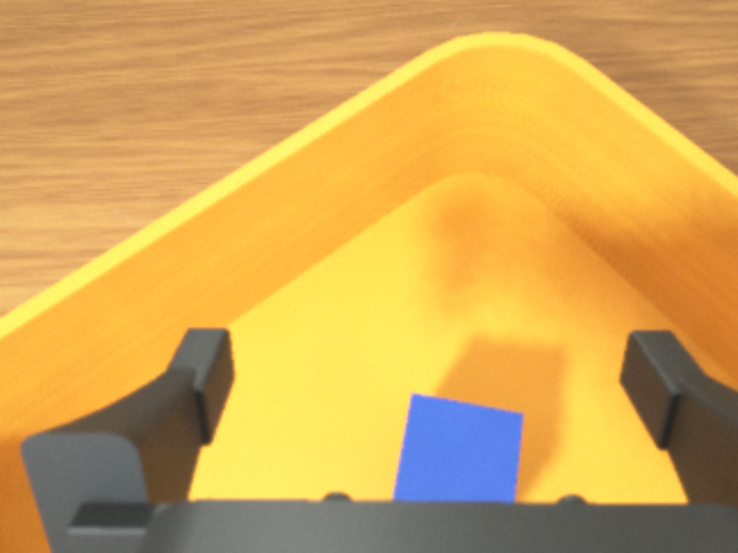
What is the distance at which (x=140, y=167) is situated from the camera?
339 millimetres

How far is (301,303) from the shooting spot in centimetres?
29.6

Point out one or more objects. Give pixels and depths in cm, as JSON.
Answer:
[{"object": "bin", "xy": [463, 290], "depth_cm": 29.5}, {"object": "block", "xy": [458, 451], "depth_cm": 20.8}]

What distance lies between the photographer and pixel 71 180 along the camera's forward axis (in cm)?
33.7

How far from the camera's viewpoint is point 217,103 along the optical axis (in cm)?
35.6

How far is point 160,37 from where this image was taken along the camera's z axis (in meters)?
0.381

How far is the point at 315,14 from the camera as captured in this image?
38.3 centimetres

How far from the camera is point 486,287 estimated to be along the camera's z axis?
0.969 feet

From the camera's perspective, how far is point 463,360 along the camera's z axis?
0.920ft
